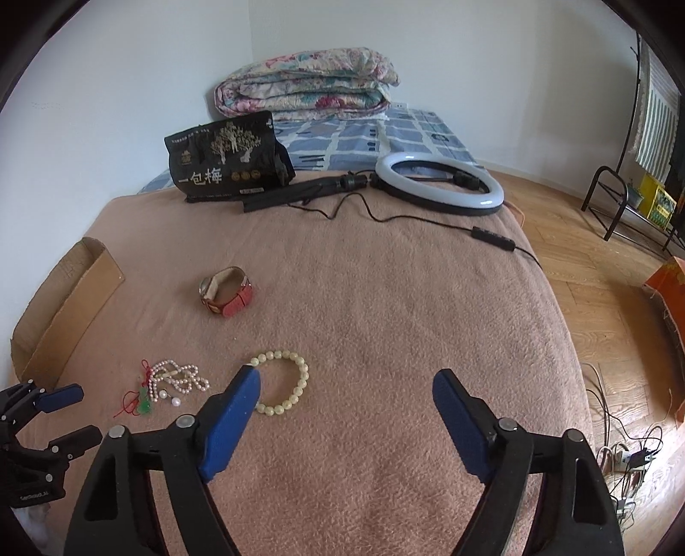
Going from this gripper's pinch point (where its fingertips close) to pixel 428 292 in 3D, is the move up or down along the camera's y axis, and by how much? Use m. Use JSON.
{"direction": "up", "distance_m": 0.041}

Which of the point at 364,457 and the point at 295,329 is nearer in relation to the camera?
the point at 364,457

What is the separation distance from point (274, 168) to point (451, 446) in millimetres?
423

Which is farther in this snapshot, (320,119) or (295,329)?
(320,119)

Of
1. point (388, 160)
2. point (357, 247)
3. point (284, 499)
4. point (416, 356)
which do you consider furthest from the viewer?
point (388, 160)

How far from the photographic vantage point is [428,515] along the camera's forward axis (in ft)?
0.45

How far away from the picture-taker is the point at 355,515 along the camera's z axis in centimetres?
14.1

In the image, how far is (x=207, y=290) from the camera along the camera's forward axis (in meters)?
0.26

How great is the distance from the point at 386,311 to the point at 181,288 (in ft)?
0.83

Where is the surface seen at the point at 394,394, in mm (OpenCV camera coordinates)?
(41, 80, 204)

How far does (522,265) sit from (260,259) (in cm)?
35.1

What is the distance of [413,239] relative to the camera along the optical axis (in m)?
0.34

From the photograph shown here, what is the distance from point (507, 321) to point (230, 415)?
10.66 inches

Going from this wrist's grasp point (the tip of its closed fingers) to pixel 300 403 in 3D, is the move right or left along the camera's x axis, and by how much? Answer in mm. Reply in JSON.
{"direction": "left", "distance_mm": 37}

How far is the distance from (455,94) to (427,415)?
157.5 cm

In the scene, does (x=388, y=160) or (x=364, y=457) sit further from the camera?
(x=388, y=160)

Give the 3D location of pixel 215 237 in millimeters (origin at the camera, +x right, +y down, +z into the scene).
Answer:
(-195, -90, 355)

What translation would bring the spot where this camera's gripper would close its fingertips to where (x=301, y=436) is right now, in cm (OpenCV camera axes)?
(-3.5, 7.2, 5.3)

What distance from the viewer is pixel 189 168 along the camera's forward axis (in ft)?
1.25

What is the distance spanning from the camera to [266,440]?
179mm

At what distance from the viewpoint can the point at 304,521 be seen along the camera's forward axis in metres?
0.14

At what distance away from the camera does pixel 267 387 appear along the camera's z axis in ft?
0.69

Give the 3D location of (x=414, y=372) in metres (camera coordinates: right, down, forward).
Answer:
(0.060, 0.065, 0.215)

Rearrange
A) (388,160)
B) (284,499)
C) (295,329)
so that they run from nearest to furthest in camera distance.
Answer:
1. (284,499)
2. (295,329)
3. (388,160)

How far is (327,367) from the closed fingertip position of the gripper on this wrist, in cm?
9.8

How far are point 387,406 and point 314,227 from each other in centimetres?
25.8

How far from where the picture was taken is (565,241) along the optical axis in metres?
0.89
